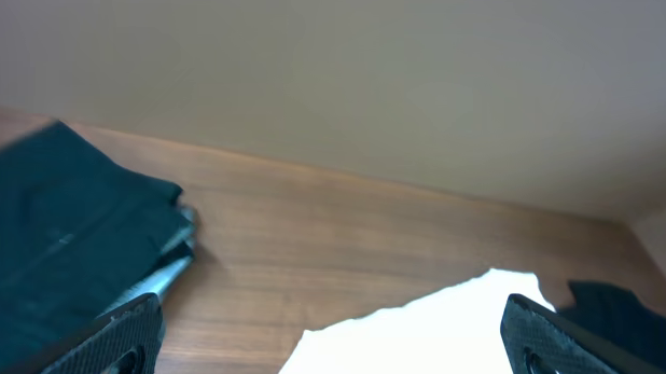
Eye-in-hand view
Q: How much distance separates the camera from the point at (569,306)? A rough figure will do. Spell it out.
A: twenty-seven inches
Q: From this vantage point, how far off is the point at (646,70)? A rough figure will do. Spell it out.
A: twenty-one inches
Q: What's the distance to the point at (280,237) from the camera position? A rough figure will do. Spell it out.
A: twenty-three inches
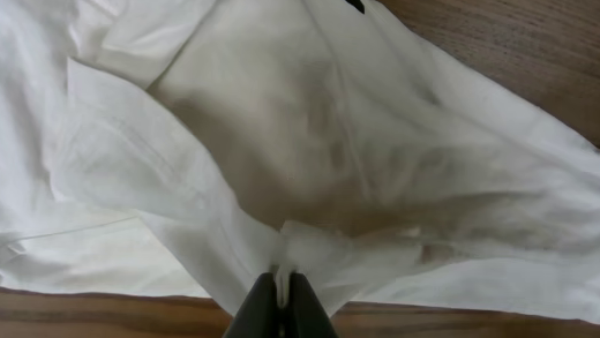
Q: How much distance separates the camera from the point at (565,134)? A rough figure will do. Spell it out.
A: eleven inches
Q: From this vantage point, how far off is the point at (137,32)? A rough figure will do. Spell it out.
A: six inches
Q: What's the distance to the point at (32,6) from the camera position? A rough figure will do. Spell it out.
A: six inches
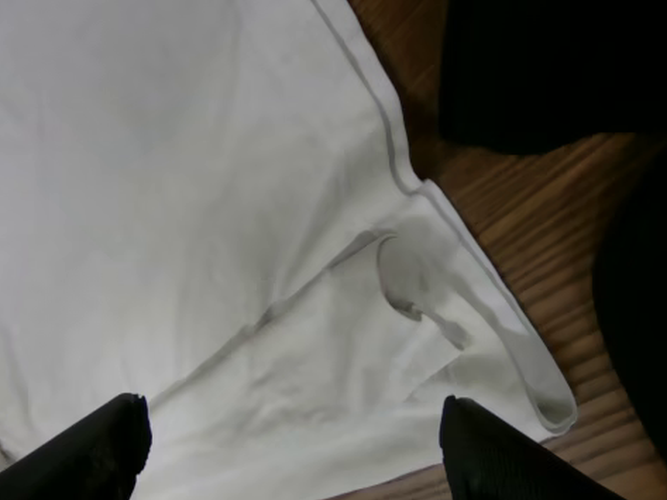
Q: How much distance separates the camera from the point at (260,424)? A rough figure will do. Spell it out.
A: ten inches
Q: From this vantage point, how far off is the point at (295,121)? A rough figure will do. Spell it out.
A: seven inches
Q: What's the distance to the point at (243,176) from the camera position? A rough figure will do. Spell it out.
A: eight inches
